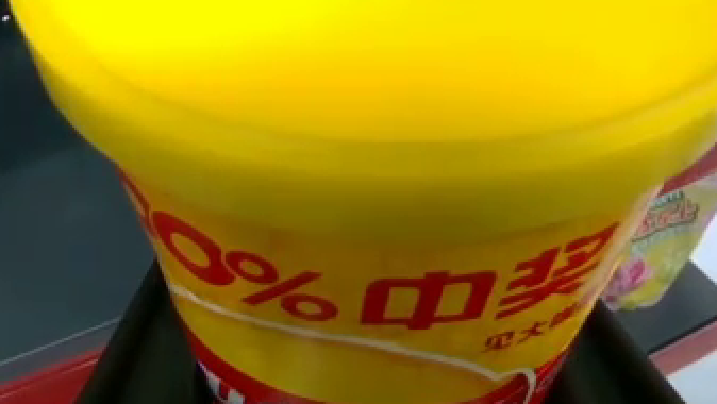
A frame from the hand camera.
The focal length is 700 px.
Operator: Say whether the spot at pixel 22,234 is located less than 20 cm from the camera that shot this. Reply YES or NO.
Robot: NO.
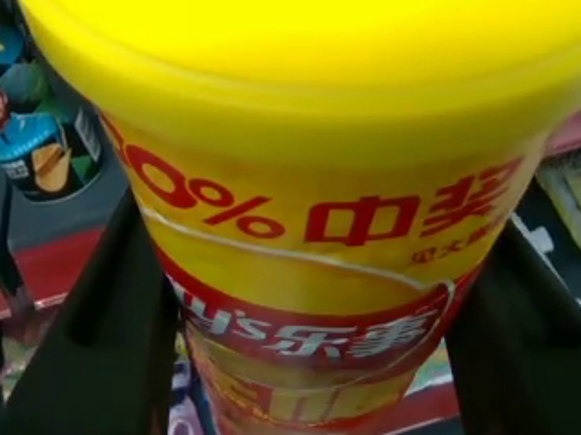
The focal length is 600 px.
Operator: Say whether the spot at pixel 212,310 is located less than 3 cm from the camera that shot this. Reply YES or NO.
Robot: NO.
